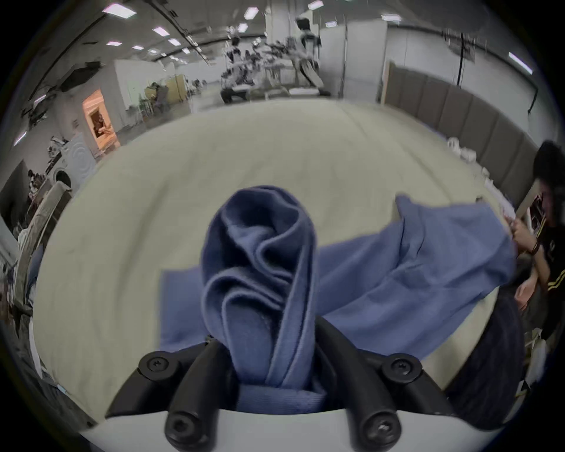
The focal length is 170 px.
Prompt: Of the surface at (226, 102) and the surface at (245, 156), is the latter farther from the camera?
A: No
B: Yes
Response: A

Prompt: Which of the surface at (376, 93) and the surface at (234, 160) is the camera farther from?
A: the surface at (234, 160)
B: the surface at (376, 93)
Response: B

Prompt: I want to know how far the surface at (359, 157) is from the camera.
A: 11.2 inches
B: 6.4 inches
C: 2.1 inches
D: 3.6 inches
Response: A

